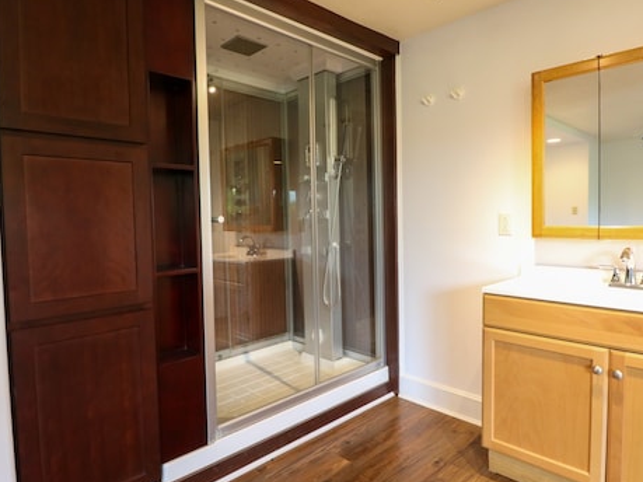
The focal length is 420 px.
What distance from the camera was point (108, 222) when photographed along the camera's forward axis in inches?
61.9

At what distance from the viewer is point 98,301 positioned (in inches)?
61.1

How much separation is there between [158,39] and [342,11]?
1.10 metres

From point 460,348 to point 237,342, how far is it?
1449 millimetres

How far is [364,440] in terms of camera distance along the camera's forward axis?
2.29 meters

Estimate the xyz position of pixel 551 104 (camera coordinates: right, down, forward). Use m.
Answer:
(1.16, -0.69, 2.13)

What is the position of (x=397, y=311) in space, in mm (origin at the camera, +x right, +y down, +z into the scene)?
(522, 491, 2872)

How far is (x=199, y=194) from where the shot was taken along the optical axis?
6.13ft

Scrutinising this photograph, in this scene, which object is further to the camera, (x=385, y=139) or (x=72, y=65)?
(x=385, y=139)

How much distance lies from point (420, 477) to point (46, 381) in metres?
1.65

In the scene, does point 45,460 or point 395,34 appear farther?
point 395,34

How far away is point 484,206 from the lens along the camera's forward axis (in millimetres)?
2427

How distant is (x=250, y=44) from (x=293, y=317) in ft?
6.31

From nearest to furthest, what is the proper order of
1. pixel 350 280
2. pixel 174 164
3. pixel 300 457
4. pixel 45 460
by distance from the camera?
pixel 45 460, pixel 174 164, pixel 300 457, pixel 350 280

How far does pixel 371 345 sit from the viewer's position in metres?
2.94

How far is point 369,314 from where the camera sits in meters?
2.99

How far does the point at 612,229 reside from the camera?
1953mm

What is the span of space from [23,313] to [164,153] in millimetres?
886

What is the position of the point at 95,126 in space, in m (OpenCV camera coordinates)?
(-0.83, -0.42, 1.53)

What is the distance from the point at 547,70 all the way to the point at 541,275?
1.04 metres

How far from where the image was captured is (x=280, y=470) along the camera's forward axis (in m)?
2.03

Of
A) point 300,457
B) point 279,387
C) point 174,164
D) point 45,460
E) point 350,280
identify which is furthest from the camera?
point 350,280

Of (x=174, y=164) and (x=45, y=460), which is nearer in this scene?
(x=45, y=460)
